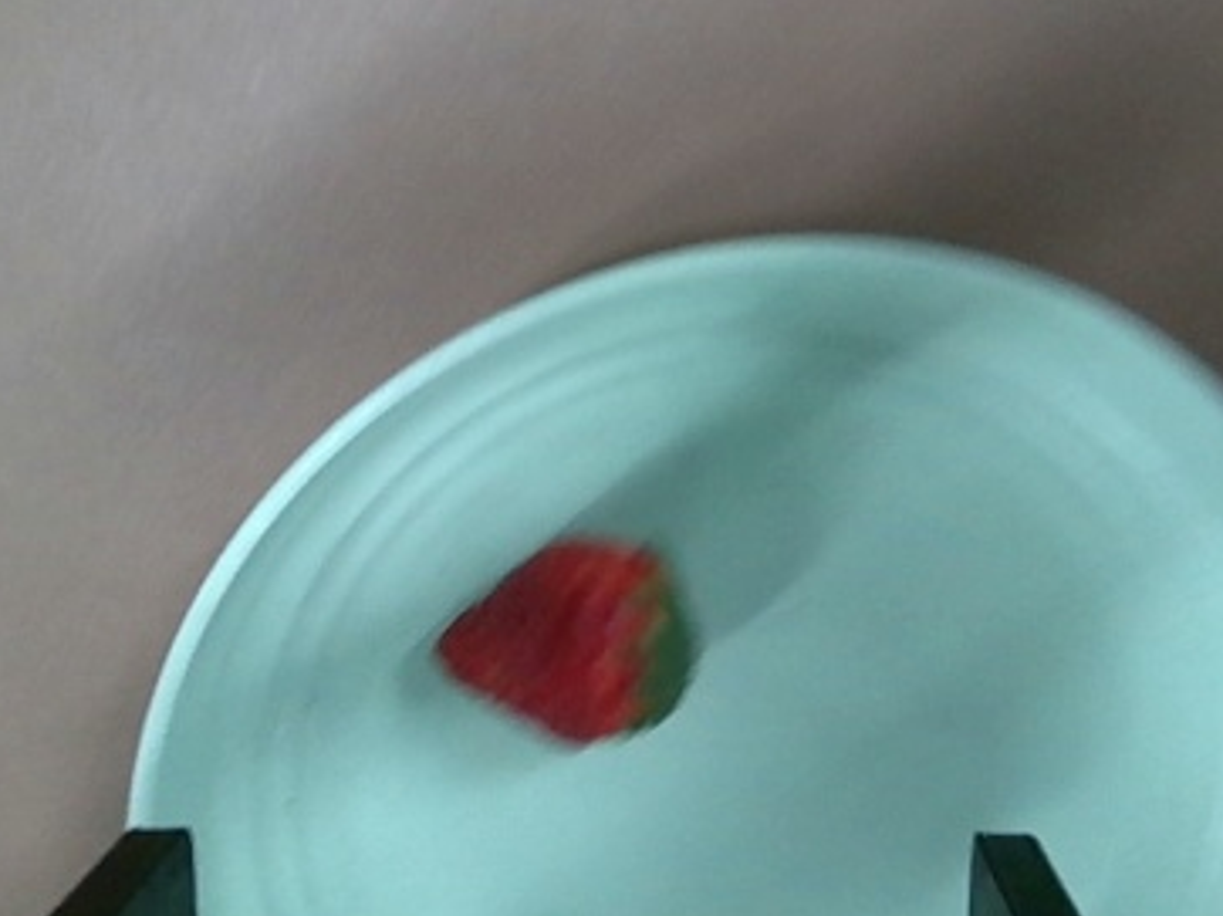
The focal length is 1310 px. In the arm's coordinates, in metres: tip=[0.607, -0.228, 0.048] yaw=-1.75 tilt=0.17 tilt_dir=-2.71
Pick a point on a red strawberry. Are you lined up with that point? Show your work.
Red strawberry: at (579, 640)
Going straight down, the gripper lands at: (580, 755)
Offset right in the image ≈ 0.000 m
Offset up in the image ≈ 0.017 m
Image right, in the arm's axes = (cos(yaw), sin(yaw)) = (cos(-1.75), sin(-1.75)) = (-0.178, -0.984)
Image up, in the arm's axes = (-sin(yaw), cos(yaw)) = (0.984, -0.178)
Move = offset right × image right + offset up × image up = 0.000 × (-0.178, -0.984) + 0.017 × (0.984, -0.178) = (0.017, -0.003) m
Goal = tip + move = (0.607, -0.228) + (0.017, -0.003) = (0.624, -0.231) m
Length of the move = √(0.017² + (-0.003)²) = 0.017 m
Lined up (within 0.02 m)? 0.017 < 0.02, so yes
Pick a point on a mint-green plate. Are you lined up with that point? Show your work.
Mint-green plate: at (1008, 572)
Going straight down, the gripper lands at: (580, 755)
Offset right in the image ≈ 0.073 m
Offset up in the image ≈ 0.014 m
Image right, in the arm's axes = (cos(yaw), sin(yaw)) = (cos(-1.75), sin(-1.75)) = (-0.178, -0.984)
Image up, in the arm's axes = (-sin(yaw), cos(yaw)) = (0.984, -0.178)
Move = offset right × image right + offset up × image up = 0.073 × (-0.178, -0.984) + 0.014 × (0.984, -0.178) = (0.001, -0.074) m
Goal = tip + move = (0.607, -0.228) + (0.001, -0.074) = (0.608, -0.302) m
Length of the move = √(0.001² + (-0.074)²) = 0.074 m
Lined up (within 0.02 m)? 0.074 ≥ 0.02, so no
